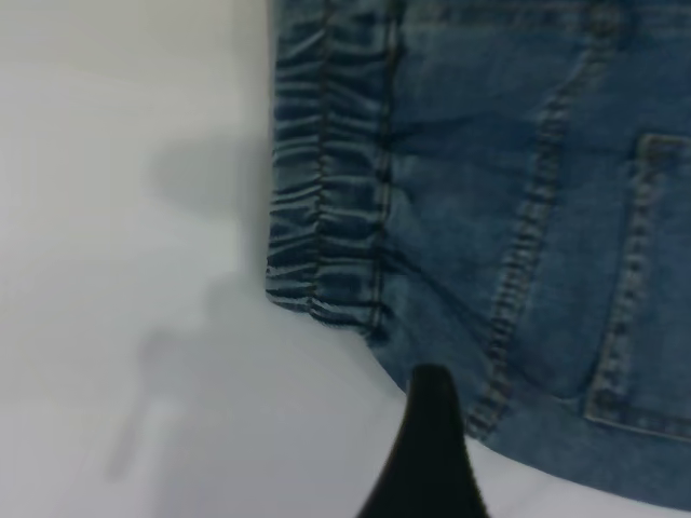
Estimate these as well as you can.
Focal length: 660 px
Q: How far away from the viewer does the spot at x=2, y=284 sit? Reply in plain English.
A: Close to 24.0 centimetres.
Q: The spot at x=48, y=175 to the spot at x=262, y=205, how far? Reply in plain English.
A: 7.6 centimetres
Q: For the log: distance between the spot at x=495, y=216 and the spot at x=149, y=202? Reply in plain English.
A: I get 12.8 centimetres.
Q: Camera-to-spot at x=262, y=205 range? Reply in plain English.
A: The spot at x=262, y=205 sits about 25.0 centimetres away.
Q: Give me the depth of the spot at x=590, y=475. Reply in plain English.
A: Close to 27.1 centimetres.
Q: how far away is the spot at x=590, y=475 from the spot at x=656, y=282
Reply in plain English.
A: They're about 8.3 centimetres apart.
